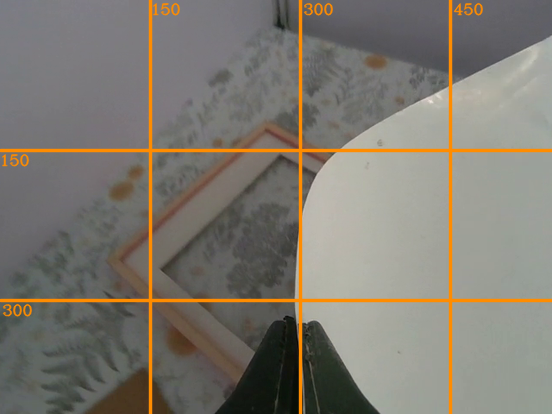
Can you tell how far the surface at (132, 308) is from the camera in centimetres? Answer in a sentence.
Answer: In this image, the depth of the surface at (132, 308) is roughly 48.9cm.
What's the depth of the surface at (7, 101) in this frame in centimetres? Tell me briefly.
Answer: The camera is separated from the surface at (7, 101) by 43.3cm.
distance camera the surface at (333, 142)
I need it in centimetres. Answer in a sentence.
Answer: The z-distance from the camera to the surface at (333, 142) is 62.4cm.
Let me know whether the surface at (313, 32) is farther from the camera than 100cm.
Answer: No.
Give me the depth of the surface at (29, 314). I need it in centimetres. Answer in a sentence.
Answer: Relative to the camera, the surface at (29, 314) sits at a depth of 49.6cm.
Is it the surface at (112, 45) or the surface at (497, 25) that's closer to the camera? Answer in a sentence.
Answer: In this photo, of the surface at (112, 45) and the surface at (497, 25), the one closer to the camera is the surface at (112, 45).
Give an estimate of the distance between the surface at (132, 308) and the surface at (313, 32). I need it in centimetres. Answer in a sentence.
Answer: The actual distance between the surface at (132, 308) and the surface at (313, 32) is close to 69.4cm.
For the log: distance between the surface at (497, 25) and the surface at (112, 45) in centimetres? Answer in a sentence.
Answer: A string stretched from the surface at (497, 25) to the surface at (112, 45) would measure 64.2cm.
